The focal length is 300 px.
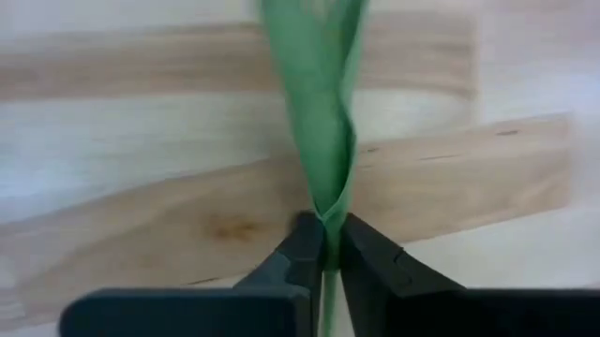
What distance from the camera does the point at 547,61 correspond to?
0.118 meters

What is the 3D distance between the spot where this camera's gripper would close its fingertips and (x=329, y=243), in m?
0.012

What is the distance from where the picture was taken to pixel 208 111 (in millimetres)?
97

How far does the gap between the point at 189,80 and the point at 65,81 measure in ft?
0.113

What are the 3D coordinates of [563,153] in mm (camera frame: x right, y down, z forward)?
(113, -8, 130)

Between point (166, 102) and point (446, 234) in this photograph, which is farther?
point (446, 234)

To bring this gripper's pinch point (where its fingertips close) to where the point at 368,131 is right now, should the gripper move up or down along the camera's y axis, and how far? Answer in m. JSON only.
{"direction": "up", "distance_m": 0.033}

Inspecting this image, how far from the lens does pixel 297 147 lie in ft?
0.325

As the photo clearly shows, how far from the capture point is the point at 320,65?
0.311ft

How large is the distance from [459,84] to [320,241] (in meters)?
0.081

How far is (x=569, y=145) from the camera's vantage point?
0.426 feet

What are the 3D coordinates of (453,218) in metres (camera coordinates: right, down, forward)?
(0.063, 0.020, 0.126)

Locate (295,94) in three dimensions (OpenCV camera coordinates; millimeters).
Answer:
(-2, -25, 97)

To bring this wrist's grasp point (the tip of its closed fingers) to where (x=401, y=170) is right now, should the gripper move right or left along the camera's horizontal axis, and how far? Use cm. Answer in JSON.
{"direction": "right", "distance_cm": 2.8}

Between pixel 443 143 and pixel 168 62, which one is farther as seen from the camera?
pixel 443 143

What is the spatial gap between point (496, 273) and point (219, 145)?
0.441 ft

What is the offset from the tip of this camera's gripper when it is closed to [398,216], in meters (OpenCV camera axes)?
(0.028, -0.001, 0.011)

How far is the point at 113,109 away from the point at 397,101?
9.3 centimetres

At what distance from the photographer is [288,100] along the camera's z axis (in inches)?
3.88

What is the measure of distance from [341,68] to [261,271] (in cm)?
6.6

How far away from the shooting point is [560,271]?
146 millimetres

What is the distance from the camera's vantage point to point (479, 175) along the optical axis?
0.124 m

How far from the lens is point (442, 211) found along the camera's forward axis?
12.4 cm

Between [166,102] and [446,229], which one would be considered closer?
[166,102]
